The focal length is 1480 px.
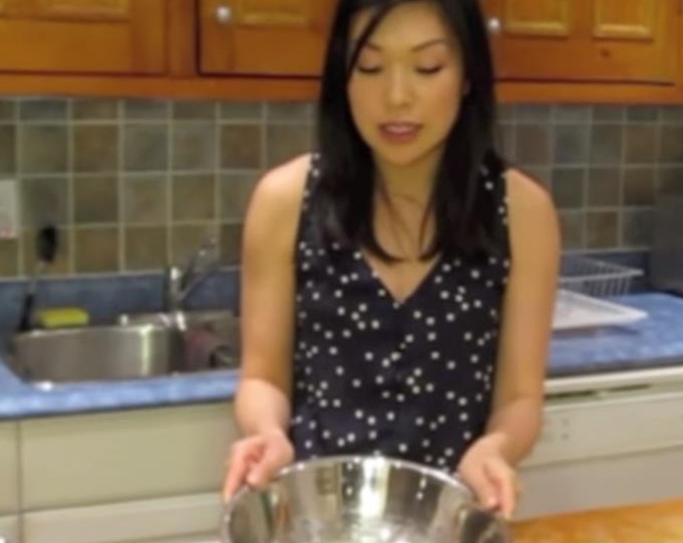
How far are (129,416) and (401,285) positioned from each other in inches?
27.3

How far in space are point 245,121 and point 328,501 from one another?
1561 mm

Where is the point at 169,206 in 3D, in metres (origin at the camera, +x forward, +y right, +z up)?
(3.01, -0.35, 0.13)

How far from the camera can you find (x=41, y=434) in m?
2.36

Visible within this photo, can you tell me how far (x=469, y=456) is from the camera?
65.7 inches

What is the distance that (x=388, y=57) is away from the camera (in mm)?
1746

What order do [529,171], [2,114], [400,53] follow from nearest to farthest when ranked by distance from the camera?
1. [400,53]
2. [2,114]
3. [529,171]

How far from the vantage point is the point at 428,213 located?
190 centimetres

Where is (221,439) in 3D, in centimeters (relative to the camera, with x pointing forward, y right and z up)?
(250, -20, -28)

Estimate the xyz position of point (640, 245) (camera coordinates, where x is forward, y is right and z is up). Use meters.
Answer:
(3.50, 0.71, 0.06)

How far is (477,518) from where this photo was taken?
1550mm

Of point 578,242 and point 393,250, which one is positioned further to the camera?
point 578,242

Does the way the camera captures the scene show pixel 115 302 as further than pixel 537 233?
Yes

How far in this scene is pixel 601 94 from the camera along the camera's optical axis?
9.92 feet

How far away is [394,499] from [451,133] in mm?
501

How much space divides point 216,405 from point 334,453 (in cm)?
61

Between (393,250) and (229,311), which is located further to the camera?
(229,311)

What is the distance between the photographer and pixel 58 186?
292cm

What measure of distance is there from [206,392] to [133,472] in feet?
0.58

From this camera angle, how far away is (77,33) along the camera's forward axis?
255 centimetres

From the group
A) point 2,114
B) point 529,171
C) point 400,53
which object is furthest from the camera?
point 529,171

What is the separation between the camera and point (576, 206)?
3.42 m

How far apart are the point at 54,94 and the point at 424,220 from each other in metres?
0.91
